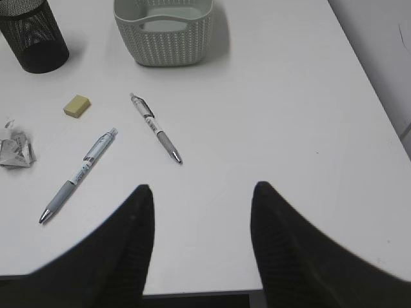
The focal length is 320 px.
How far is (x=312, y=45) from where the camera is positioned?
53.5 cm

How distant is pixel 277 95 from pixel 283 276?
1.354 ft

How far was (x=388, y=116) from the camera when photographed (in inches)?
18.44

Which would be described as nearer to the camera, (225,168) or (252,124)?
(225,168)

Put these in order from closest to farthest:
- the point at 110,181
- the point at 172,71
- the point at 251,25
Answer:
1. the point at 110,181
2. the point at 172,71
3. the point at 251,25

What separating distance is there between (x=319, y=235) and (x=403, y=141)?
1.433 ft

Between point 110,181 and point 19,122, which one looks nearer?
point 110,181

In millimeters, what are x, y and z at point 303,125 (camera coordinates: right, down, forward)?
(135, -40, 434)

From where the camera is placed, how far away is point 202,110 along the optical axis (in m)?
0.46

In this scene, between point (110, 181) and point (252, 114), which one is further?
point (252, 114)

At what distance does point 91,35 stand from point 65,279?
57.7 centimetres

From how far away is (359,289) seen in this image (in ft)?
0.20

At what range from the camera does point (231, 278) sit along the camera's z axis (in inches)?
12.70

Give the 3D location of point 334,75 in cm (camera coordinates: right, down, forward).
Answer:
(20.0, -12.2, 49.1)

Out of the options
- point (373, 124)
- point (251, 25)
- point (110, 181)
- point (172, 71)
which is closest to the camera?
point (110, 181)

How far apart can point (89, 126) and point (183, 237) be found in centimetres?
21.0

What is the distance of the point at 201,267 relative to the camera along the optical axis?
1.079ft

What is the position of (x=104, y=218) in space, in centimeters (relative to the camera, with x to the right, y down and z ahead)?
(-11.3, 7.3, 36.1)

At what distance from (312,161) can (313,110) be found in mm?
89

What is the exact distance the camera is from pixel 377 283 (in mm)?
62

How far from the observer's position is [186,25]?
1.445 feet

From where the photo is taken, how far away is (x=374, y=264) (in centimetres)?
32.8

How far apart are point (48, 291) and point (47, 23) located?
50.1cm
